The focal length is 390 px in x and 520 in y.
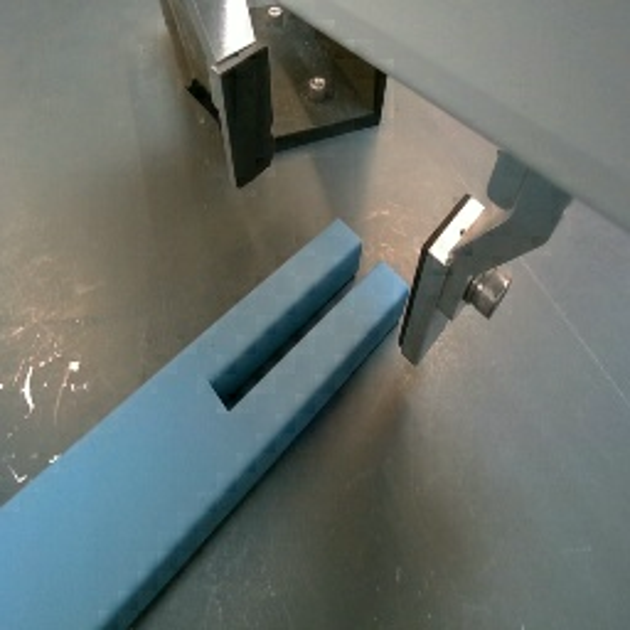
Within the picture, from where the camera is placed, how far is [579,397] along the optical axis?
0.478ft

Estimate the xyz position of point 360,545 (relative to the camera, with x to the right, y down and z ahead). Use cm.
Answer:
(1.6, 5.3, 11.8)

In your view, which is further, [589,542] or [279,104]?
[279,104]

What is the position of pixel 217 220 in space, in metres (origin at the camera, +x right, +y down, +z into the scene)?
(-0.043, -0.034, 0.182)

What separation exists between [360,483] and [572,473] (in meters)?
0.074

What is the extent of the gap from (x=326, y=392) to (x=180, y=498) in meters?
0.052

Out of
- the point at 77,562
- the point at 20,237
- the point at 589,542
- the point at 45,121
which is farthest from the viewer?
the point at 45,121

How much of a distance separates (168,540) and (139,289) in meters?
0.086

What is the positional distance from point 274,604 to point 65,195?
0.170 meters

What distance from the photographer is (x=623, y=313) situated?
0.166 m

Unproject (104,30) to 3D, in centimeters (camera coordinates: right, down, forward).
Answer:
(-14.1, -14.8, 26.4)

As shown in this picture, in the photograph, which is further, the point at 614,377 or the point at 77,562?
the point at 614,377

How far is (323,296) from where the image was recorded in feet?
0.503

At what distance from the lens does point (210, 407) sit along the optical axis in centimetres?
12.1

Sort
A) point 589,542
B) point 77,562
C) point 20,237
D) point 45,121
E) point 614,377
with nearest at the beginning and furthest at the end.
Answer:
point 77,562 < point 589,542 < point 614,377 < point 20,237 < point 45,121

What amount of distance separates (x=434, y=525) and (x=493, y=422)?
3.9 centimetres

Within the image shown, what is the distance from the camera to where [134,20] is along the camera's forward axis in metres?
0.272

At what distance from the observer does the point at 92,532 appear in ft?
0.335

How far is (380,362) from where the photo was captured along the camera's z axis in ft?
0.489

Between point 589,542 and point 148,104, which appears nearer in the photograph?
point 589,542

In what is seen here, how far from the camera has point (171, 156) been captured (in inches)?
7.98

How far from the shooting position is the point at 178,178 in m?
0.194

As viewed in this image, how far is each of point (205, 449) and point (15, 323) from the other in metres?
0.096
